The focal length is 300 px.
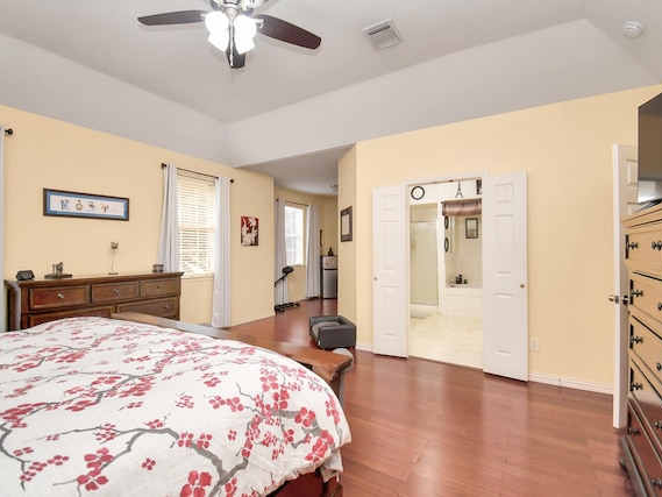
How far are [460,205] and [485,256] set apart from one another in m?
2.79

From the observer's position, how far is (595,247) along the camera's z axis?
2779mm

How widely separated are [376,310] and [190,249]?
277 cm

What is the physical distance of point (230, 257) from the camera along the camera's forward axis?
15.7ft

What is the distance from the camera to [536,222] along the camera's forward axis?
2.96 metres

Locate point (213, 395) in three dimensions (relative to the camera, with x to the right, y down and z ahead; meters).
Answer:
(-0.35, 0.43, 0.88)

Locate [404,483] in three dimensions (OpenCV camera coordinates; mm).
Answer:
(374, 1216, 1593)

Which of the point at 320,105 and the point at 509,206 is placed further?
the point at 320,105

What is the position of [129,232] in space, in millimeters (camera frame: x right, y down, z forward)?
(-2458, -198, 3564)

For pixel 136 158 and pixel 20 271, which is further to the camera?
pixel 136 158

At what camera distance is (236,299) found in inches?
193

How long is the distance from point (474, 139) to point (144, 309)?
392 cm

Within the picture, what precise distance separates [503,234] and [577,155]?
0.90m

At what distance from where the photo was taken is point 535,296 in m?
2.96

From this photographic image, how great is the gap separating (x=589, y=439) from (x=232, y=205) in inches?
185

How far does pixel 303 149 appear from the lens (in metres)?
4.18

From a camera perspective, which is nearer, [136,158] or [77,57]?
[77,57]

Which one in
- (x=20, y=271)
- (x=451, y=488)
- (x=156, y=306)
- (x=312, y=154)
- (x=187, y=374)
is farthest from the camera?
(x=312, y=154)

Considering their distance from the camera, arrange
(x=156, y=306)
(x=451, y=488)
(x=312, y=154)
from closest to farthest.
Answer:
(x=451, y=488) < (x=156, y=306) < (x=312, y=154)

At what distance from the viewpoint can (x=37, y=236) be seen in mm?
2821

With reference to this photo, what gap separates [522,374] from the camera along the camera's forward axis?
9.55 ft

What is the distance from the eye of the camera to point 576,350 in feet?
9.22

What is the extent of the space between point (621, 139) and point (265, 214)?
460 centimetres
